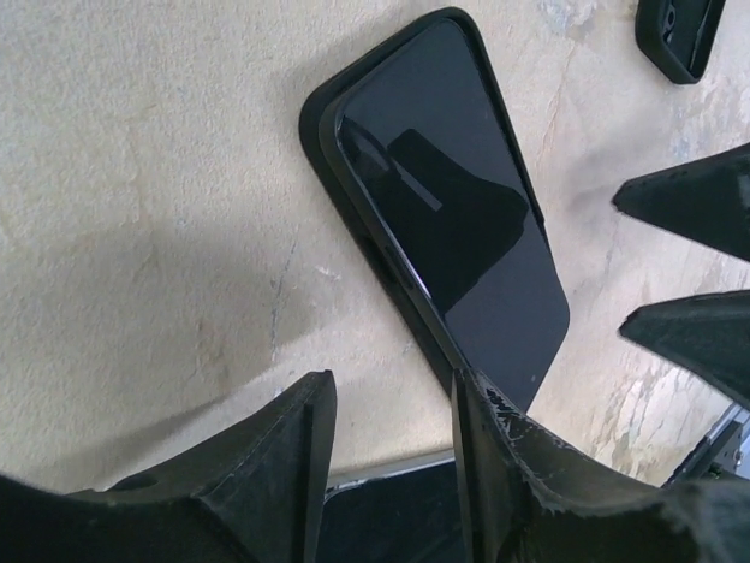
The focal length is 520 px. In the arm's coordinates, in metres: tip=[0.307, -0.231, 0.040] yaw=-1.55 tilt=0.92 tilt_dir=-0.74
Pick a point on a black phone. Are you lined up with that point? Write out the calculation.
Black phone: pixel (409, 141)
Spot straight below the gripper: (332, 353)
Gap right in the picture ≈ 0.024 m
Gap up in the picture ≈ 0.068 m
Picture right, in the arm's axes = (cos(yaw), sin(yaw)) = (cos(-1.55), sin(-1.55)) = (0.021, -1.000)
Picture up, in the arm's axes = (-sin(yaw), cos(yaw)) = (1.000, 0.021)
Move = gap right * picture right + gap up * picture up = 0.024 * (0.021, -1.000) + 0.068 * (1.000, 0.021) = (0.069, -0.023) m
New position = tip + move = (0.307, -0.231) + (0.069, -0.023) = (0.376, -0.254) m
Length of the move = sqrt(0.069^2 + (-0.023)^2) = 0.073 m
Lined up (within 0.02 m)? 0.073 >= 0.02, so no
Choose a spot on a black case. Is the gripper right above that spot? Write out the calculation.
Black case: pixel (674, 23)
Spot straight below the gripper: (332, 353)
Gap right in the picture ≈ 0.213 m
Gap up in the picture ≈ 0.140 m
Picture right, in the arm's axes = (cos(yaw), sin(yaw)) = (cos(-1.55), sin(-1.55)) = (0.021, -1.000)
Picture up, in the arm's axes = (-sin(yaw), cos(yaw)) = (1.000, 0.021)
Move = gap right * picture right + gap up * picture up = 0.213 * (0.021, -1.000) + 0.140 * (1.000, 0.021) = (0.144, -0.210) m
New position = tip + move = (0.307, -0.231) + (0.144, -0.210) = (0.451, -0.441) m
Length of the move = sqrt(0.144^2 + (-0.210)^2) = 0.255 m
Lined up (within 0.02 m)? 0.255 >= 0.02, so no
